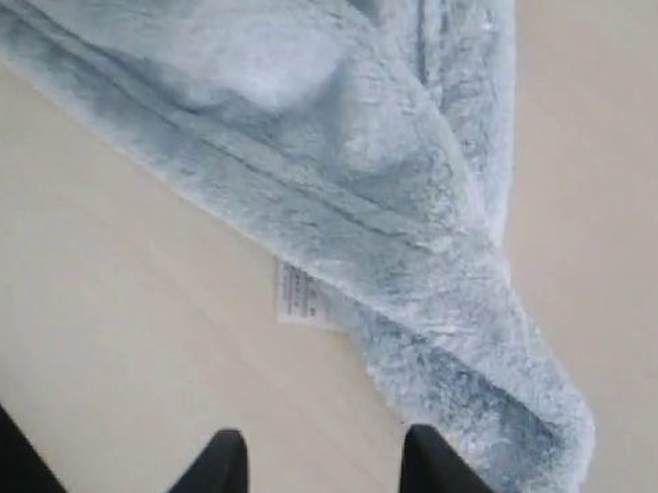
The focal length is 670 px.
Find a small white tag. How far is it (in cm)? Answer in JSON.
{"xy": [299, 291], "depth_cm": 21.0}
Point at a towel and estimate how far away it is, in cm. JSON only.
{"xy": [437, 272], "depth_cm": 18.9}
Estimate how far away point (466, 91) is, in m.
0.186
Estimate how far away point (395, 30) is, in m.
0.191
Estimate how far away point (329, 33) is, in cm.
19.4
